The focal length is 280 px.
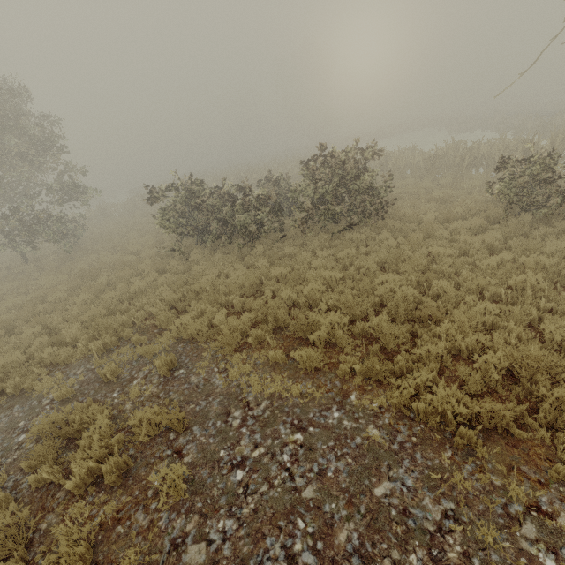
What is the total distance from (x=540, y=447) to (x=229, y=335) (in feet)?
18.7

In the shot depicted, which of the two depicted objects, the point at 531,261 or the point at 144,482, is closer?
the point at 144,482

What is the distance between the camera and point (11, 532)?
3920 mm

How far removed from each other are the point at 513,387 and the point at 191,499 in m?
5.32

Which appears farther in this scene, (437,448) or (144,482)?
(144,482)

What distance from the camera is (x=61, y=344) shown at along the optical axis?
865cm

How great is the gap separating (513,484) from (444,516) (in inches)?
36.6

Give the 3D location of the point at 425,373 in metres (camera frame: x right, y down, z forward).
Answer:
(2.42, 1.54, 4.77)

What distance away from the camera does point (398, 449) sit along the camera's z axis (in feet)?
13.7

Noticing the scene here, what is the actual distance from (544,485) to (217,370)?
5591 mm

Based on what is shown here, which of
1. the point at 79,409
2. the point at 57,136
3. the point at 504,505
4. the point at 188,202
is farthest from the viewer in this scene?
the point at 57,136

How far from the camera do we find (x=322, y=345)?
6375 millimetres

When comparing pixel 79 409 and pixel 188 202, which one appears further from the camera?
pixel 188 202

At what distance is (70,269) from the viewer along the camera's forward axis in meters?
15.5

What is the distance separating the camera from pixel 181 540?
373cm

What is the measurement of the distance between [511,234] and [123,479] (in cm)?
1116

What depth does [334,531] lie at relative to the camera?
11.5 ft

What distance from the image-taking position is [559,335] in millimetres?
5070

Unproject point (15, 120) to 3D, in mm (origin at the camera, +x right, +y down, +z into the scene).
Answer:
(-13293, -8064, 14062)

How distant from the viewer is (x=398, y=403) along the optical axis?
468 centimetres

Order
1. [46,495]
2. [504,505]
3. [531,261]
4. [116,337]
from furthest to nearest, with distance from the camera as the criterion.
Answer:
1. [116,337]
2. [531,261]
3. [46,495]
4. [504,505]
